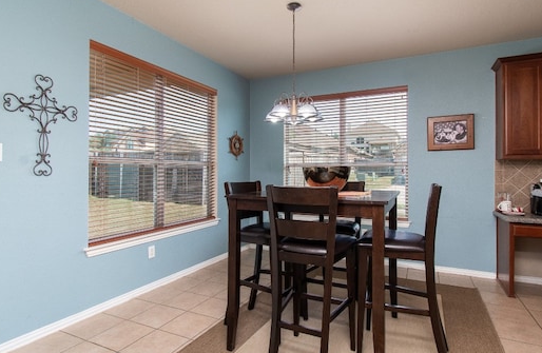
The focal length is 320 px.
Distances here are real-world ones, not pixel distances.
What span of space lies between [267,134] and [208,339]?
3.09 meters

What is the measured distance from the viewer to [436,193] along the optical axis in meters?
1.79

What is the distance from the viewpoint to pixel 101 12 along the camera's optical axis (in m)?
2.59

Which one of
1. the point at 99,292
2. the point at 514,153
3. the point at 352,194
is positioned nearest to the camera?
the point at 352,194

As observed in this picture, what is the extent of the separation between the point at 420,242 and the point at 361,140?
2.44 m

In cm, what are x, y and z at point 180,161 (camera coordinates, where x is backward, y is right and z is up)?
(-354, -101, 17)

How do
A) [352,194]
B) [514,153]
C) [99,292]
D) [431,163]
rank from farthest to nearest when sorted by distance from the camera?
[431,163]
[514,153]
[99,292]
[352,194]

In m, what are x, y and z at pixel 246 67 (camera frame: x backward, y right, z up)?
(-4.22, -0.33, 1.44)

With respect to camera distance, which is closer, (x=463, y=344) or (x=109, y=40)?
(x=463, y=344)

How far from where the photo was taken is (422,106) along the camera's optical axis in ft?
12.2

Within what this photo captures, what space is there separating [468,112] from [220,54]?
2.88 meters

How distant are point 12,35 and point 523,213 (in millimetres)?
4468

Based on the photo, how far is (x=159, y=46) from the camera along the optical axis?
3150mm

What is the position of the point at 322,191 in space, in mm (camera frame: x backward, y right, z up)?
(-1565, 252, -72)

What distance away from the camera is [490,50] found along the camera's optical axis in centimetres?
342

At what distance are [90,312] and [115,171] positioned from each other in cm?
116

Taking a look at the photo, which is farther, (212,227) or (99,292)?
(212,227)

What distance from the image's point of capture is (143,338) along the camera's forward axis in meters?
2.16

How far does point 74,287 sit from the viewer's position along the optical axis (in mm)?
2399

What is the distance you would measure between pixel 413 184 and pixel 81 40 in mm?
3642

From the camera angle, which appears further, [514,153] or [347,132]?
[347,132]

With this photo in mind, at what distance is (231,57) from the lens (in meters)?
3.83

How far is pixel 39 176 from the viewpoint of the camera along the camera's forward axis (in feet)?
7.18
